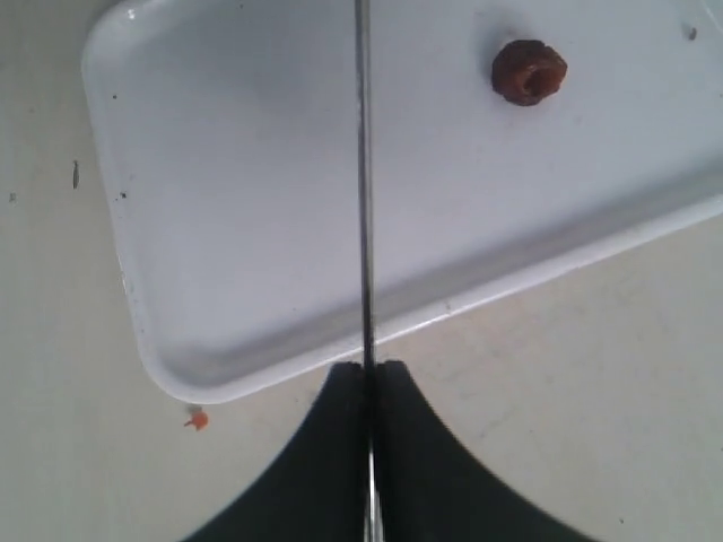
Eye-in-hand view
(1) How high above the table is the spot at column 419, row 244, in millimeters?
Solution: ~0 mm
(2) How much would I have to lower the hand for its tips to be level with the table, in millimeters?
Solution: ~84 mm
